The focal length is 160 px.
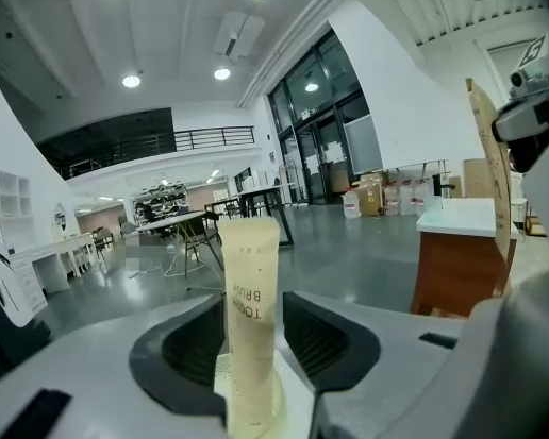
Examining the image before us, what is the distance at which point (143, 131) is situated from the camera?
4844mm

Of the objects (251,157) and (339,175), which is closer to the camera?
(339,175)

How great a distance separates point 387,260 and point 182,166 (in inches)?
255.20

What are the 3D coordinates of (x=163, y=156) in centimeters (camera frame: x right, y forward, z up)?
(-382.7, 456.1, 220.8)

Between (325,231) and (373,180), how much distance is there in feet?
4.775

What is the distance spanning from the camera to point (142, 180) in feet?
16.141

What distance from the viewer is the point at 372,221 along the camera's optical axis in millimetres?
2343

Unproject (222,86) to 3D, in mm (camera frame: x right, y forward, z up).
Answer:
(-1981, 5210, 5513)

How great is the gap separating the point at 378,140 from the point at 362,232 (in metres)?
2.141

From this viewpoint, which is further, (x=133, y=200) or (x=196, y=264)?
(x=133, y=200)

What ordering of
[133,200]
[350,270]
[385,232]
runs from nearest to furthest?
[350,270]
[385,232]
[133,200]

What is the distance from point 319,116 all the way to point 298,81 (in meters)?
1.613

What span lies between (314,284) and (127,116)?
25.892 feet

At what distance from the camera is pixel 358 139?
347.5 cm

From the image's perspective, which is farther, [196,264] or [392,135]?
[392,135]

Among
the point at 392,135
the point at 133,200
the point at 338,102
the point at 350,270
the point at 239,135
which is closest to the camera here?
the point at 350,270

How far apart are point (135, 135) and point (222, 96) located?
13.431 ft

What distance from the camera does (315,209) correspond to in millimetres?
4386

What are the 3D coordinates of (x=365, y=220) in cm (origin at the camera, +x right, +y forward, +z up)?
(148.3, 248.2, -2.2)

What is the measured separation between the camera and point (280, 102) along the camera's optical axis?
5248 mm

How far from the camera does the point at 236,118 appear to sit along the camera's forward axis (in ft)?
20.163

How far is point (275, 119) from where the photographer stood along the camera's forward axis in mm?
5685

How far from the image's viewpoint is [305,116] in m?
4.353
